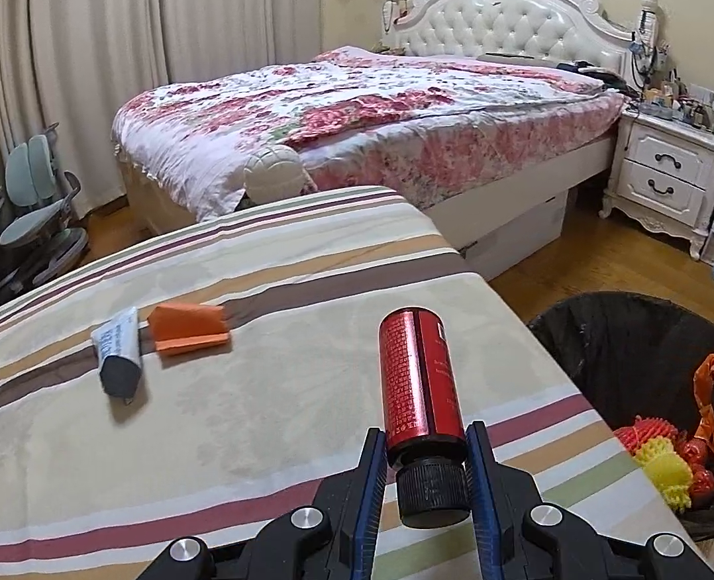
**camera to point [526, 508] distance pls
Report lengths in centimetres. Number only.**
7

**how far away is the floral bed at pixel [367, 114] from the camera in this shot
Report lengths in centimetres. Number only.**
73

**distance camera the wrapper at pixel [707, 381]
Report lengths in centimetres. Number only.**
13

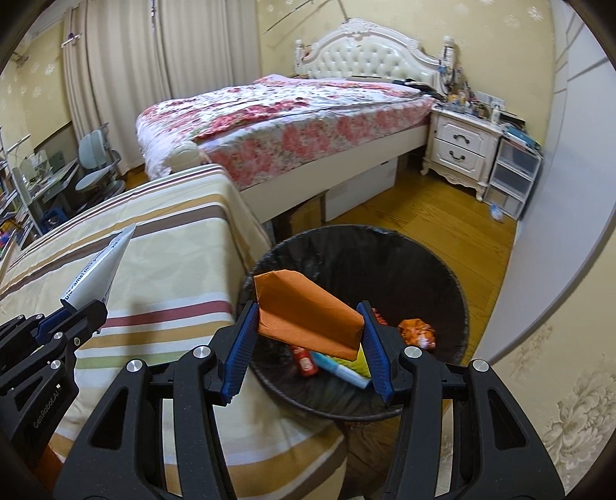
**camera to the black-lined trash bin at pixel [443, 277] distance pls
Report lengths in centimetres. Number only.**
28

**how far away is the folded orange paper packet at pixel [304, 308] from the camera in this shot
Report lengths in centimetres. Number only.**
11

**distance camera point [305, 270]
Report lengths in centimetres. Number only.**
34

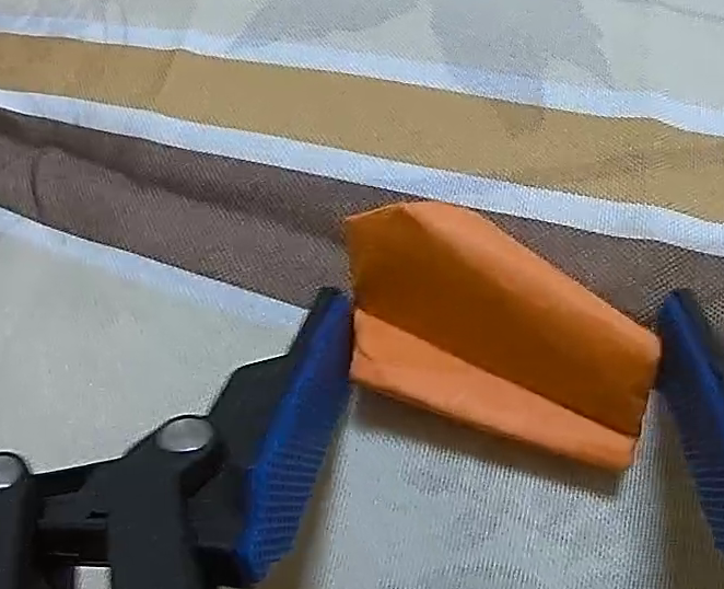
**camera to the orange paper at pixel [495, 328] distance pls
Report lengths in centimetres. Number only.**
11

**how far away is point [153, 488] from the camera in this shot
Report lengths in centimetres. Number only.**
8

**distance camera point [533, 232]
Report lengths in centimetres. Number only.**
13

